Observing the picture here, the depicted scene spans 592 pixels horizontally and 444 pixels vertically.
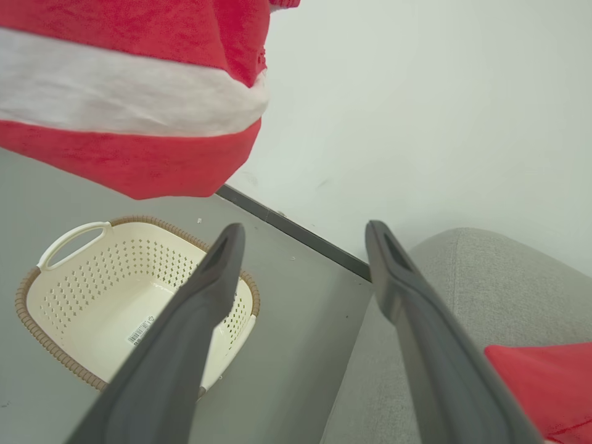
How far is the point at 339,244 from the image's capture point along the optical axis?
0.727 m

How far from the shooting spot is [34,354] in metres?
0.459

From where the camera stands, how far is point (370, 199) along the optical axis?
62.4cm

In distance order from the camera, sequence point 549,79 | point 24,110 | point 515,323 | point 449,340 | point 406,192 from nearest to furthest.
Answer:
point 449,340
point 24,110
point 515,323
point 549,79
point 406,192

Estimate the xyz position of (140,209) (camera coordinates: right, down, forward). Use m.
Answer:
(-0.370, -0.029, 0.720)

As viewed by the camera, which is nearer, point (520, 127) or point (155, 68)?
point (155, 68)

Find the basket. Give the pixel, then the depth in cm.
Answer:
(78, 289), 48.1 cm

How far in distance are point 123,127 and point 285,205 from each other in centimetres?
60.9

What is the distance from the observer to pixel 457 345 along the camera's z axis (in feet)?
0.218

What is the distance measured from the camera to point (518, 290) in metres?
0.336

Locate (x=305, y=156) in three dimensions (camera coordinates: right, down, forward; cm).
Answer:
(2.0, -13.7, 63.8)

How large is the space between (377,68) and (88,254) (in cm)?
54.5

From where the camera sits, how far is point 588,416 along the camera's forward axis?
0.177 m

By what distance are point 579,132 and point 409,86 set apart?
9.37 inches

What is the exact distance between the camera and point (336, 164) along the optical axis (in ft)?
2.024

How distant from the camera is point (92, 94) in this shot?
0.393 feet

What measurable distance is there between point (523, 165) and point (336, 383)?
482mm

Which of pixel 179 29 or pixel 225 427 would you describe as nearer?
pixel 179 29
